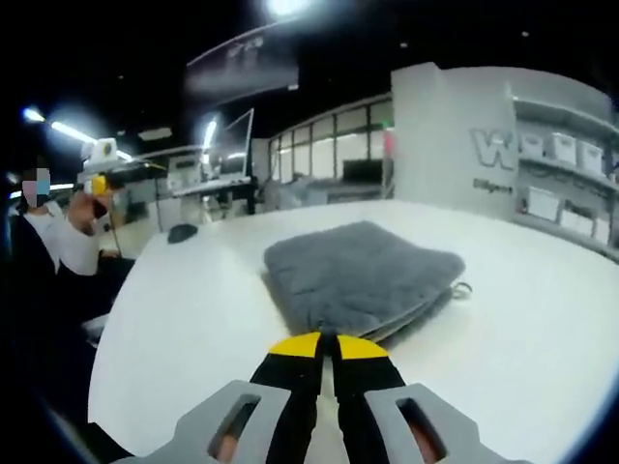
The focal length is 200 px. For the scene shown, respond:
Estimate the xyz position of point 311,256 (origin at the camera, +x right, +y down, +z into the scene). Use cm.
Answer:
(-1.2, 1.8, 22.8)

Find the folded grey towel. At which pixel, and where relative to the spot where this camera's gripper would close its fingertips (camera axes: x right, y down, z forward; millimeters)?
(360,271), offset (24, -27, 63)

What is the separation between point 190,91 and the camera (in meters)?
0.589

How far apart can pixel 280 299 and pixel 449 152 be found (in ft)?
9.450

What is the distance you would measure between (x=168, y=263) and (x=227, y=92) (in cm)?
65.4

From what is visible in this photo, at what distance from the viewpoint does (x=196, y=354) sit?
0.435 feet

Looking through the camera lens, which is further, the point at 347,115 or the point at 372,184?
the point at 347,115

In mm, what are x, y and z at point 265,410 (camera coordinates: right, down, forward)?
(-17, 50, 43)

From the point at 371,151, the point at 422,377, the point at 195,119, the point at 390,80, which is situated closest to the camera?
the point at 422,377

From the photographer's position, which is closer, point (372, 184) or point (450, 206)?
point (450, 206)

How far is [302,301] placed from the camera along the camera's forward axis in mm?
159

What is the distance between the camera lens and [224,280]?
0.260 metres

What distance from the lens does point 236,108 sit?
0.619m

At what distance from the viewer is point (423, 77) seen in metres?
1.985

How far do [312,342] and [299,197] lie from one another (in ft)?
8.185

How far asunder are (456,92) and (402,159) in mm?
1355

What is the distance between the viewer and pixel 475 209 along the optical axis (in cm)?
210.2

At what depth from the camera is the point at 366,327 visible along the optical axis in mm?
127
